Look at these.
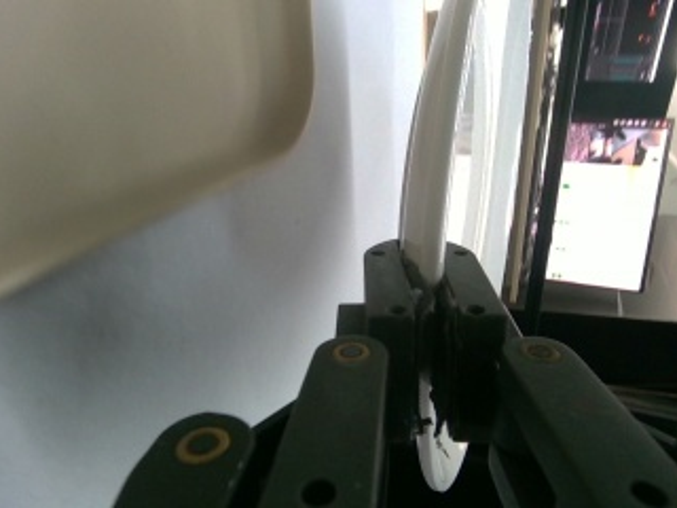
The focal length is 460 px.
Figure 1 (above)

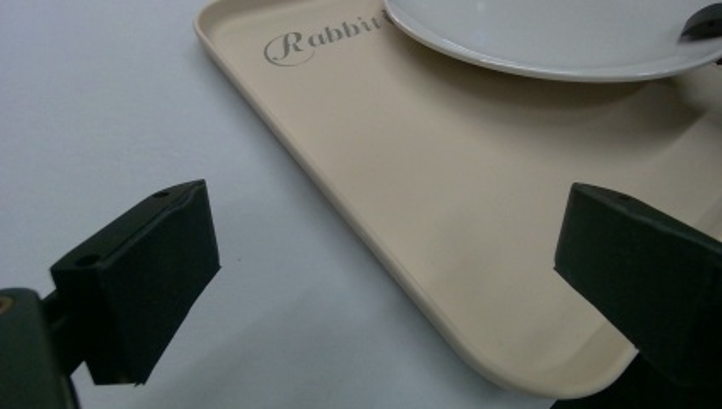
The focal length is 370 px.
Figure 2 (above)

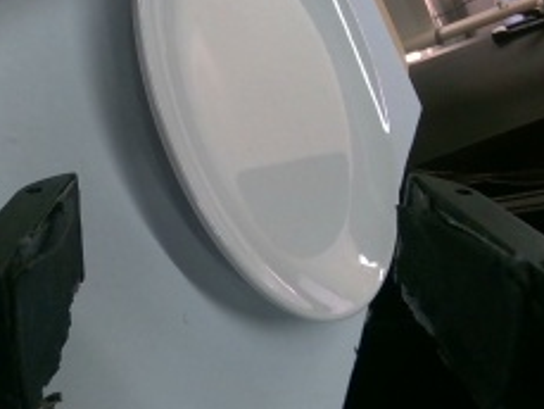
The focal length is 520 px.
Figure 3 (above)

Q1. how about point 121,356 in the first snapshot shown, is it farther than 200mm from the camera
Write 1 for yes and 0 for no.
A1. 0

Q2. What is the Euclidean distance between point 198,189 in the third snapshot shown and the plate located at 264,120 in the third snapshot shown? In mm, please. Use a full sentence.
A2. The straight-line distance between point 198,189 in the third snapshot shown and the plate located at 264,120 in the third snapshot shown is 73mm.

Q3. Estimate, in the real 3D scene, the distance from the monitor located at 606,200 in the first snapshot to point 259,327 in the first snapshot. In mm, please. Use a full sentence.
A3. The Euclidean distance from the monitor located at 606,200 in the first snapshot to point 259,327 in the first snapshot measures 2196mm.

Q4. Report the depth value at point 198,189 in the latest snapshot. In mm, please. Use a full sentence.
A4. The camera's distance to point 198,189 in the latest snapshot comes out to 166mm.

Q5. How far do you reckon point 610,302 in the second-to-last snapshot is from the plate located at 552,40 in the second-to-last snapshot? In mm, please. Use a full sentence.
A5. The plate located at 552,40 in the second-to-last snapshot lies at a distance from point 610,302 in the second-to-last snapshot of about 235mm.

